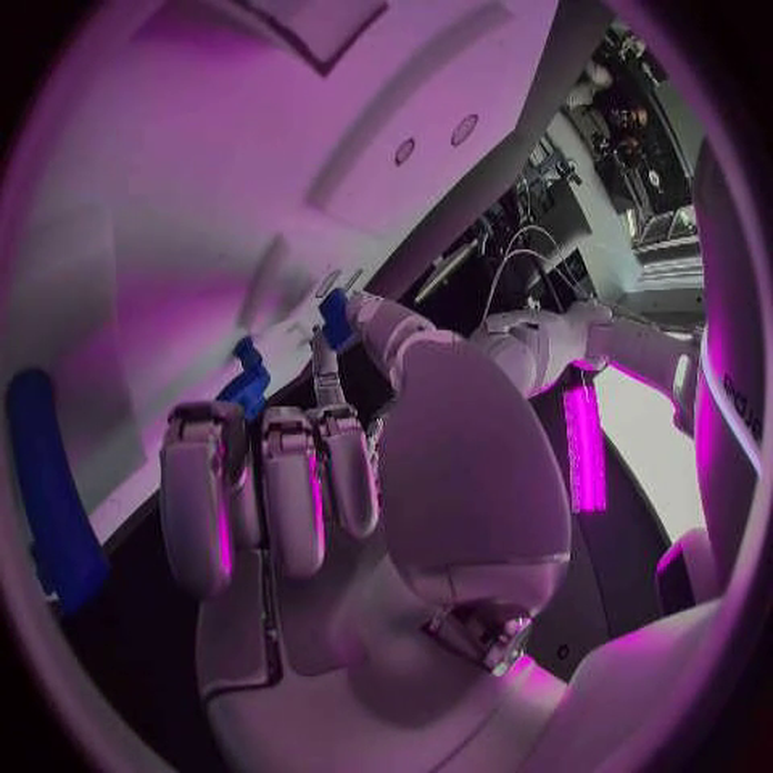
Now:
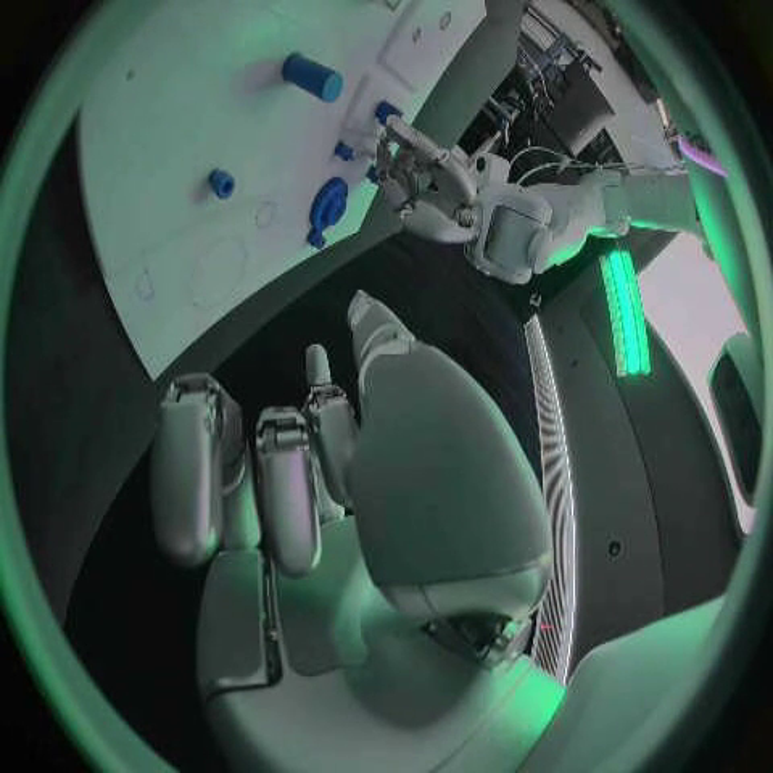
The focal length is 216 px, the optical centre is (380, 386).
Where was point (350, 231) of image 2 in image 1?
[286, 381]
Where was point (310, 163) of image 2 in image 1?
[186, 390]
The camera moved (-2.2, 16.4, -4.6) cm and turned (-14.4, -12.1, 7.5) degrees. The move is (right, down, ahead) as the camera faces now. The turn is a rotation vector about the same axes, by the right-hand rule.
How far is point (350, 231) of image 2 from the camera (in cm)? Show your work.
In image 1: (286, 381)
Lens distortion: too large to triangulate
Estimated depth: about 36.7 cm
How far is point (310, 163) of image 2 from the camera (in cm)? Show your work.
In image 1: (186, 390)
Lens distortion: too large to triangulate
Estimated depth: about 16.3 cm
